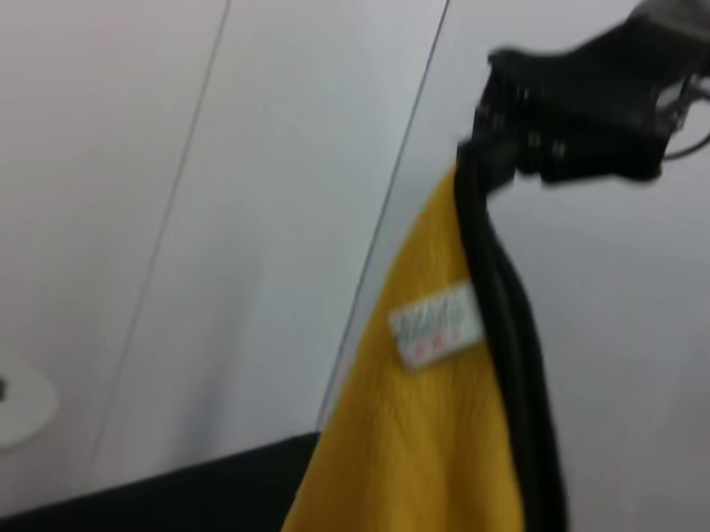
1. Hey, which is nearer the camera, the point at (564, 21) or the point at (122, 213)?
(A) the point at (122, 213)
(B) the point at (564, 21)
(A) the point at (122, 213)
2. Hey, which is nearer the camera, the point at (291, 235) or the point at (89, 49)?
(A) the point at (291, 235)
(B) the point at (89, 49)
(B) the point at (89, 49)
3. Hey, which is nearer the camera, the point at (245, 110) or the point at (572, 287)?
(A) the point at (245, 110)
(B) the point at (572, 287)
(A) the point at (245, 110)
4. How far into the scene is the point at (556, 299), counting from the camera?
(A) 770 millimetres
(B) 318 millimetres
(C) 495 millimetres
(A) 770 millimetres
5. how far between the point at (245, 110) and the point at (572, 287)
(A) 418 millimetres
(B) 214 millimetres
(A) 418 millimetres
